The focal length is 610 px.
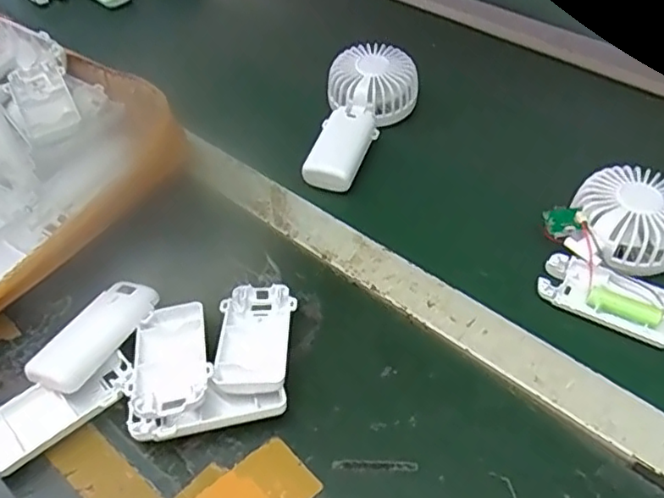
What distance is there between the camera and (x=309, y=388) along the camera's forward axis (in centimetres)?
40.4

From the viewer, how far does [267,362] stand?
0.413m

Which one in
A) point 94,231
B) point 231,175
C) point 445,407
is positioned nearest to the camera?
point 445,407

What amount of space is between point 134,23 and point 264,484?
2.153 ft

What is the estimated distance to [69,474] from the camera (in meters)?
0.365

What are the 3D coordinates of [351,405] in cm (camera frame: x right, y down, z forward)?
(1.3, 10.1, 39.8)

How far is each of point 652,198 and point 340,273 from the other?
240 millimetres

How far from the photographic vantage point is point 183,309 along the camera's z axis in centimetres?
43.3

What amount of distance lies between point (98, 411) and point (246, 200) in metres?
0.206

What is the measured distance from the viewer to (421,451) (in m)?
0.377

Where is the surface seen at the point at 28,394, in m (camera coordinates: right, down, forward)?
(-0.194, 0.093, 0.393)

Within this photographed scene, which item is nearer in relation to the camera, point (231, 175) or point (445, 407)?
point (445, 407)

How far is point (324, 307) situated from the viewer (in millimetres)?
452

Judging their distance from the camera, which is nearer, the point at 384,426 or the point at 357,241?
the point at 384,426

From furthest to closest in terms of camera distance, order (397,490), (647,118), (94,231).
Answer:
(647,118), (94,231), (397,490)

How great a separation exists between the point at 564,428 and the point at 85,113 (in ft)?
1.521

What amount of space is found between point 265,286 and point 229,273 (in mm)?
28

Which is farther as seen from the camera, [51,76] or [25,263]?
[51,76]

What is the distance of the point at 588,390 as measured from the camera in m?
0.394

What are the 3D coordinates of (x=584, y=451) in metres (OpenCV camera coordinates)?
(0.154, 0.124, 0.375)

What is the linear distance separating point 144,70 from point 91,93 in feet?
0.857

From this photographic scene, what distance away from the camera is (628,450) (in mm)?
371

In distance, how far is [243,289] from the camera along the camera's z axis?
1.473ft
